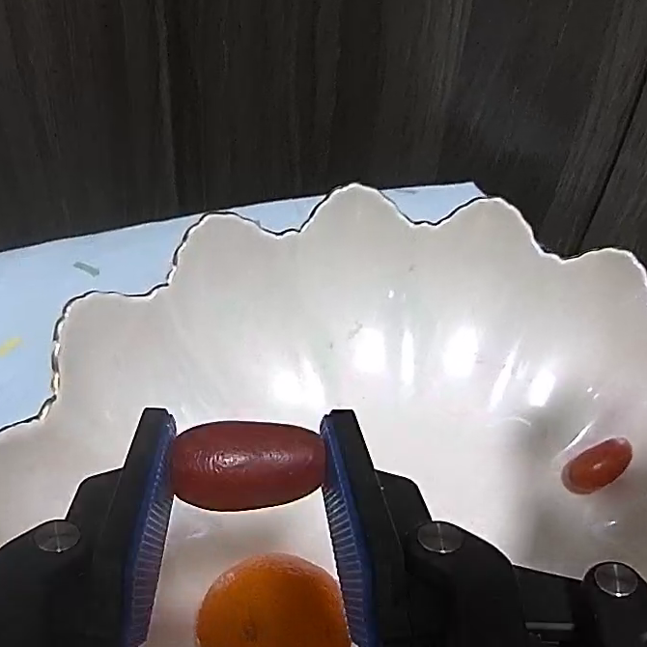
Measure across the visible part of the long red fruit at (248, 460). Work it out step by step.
True size ~ 1.8 cm
Edge pixels: (248, 421), (248, 510)
Size in pixels = 510 - 421 = 89 px
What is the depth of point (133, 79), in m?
0.51
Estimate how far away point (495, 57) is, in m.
0.33
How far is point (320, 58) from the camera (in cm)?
42.0
